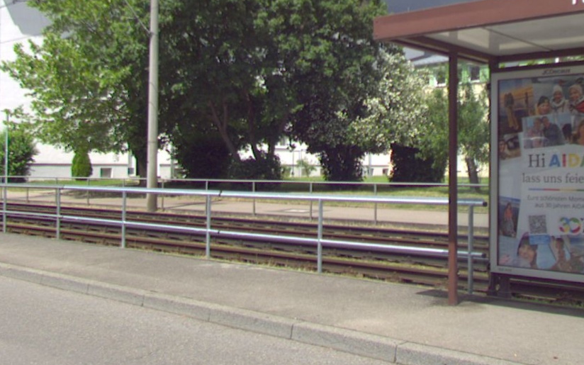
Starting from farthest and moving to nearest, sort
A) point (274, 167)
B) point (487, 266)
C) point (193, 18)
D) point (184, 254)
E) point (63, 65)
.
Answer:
point (274, 167) > point (63, 65) > point (193, 18) > point (184, 254) > point (487, 266)

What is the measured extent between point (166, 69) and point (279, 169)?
609 cm

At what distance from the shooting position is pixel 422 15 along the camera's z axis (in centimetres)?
535

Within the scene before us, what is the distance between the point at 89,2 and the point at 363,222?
1942 centimetres

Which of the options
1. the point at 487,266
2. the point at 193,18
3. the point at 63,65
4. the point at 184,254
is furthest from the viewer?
the point at 63,65

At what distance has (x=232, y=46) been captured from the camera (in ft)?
81.8

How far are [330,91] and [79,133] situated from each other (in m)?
10.5

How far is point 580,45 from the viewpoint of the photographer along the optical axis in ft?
20.3

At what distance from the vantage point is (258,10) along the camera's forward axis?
25096 mm

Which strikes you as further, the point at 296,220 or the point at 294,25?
the point at 294,25

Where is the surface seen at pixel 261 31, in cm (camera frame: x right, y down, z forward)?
(-106, -517, 2468)

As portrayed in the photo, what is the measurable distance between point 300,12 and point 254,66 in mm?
2566

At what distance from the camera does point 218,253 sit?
11.6 metres

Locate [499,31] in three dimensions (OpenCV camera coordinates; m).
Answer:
(2.00, -1.41, 6.67)

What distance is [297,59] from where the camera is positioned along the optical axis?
25878 mm

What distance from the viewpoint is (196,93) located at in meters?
26.4

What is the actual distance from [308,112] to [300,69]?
6896 mm

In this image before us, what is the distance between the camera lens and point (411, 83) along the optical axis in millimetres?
28050

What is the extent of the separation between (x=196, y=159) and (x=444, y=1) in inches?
1073

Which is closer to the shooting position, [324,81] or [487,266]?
[487,266]

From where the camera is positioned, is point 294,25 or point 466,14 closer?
point 466,14

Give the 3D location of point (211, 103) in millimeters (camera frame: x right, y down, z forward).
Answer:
(-3227, -3116, 28411)

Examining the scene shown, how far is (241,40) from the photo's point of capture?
82.8ft
